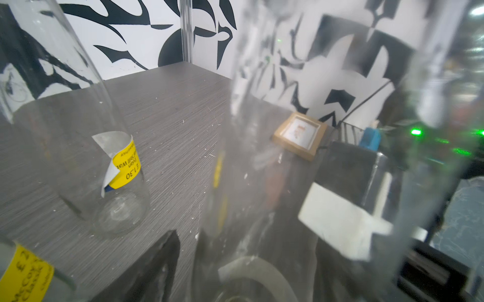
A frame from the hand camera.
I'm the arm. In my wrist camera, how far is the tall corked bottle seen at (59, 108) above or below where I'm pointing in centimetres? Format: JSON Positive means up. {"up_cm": 5.4}
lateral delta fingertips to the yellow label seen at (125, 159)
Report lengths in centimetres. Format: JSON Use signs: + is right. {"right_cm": -12.3}
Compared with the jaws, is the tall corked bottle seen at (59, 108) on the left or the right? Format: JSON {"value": "left"}
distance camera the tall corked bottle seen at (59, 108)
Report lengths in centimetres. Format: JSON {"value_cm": 12.4}
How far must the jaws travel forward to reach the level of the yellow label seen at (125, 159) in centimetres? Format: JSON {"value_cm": 8.3}
